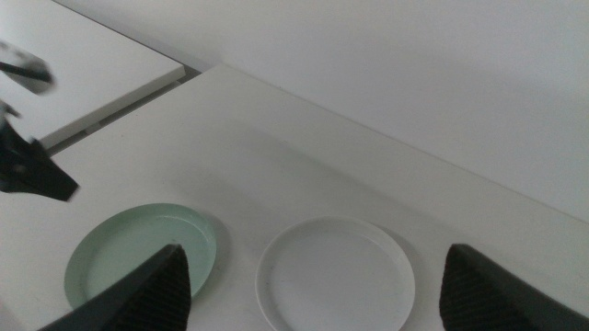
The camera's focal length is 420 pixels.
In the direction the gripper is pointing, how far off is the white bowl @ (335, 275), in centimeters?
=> About 34.5 centimeters along the axis.
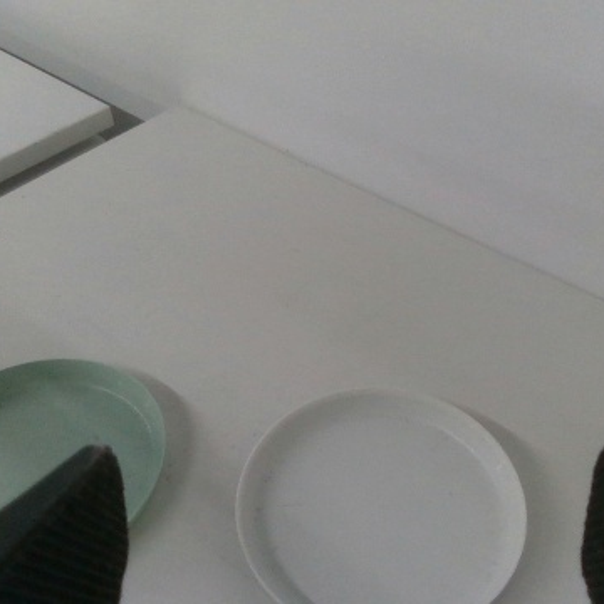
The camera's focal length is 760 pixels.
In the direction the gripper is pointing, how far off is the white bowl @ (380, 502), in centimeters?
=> About 34.1 centimeters along the axis.
